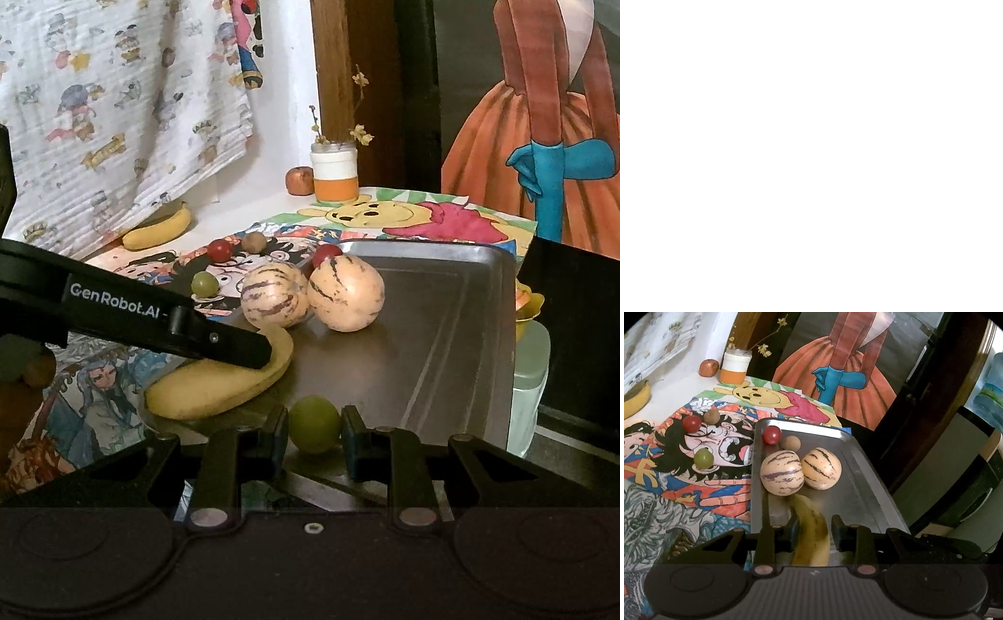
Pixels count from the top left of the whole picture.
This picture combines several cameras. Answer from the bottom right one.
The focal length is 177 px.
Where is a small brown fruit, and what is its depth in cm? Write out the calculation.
Position in the image: (791, 443)
Endpoints: (781, 441), (801, 444)
Size in the image = √((801 − 781)² + (444 − 441)²) = 20 px
True size ≈ 3.2 cm
Distance from the camera = focal length × true size / size in the image = 177 × 3.2 / 20 = 28.3 cm
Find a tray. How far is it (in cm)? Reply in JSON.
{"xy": [861, 482], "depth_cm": 28.1}
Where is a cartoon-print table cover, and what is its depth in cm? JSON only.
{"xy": [683, 478], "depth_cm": 16.0}
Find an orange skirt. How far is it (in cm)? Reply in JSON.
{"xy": [852, 402], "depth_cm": 79.9}
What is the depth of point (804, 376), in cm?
70.3
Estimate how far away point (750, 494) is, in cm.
19.0
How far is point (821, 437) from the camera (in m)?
0.350
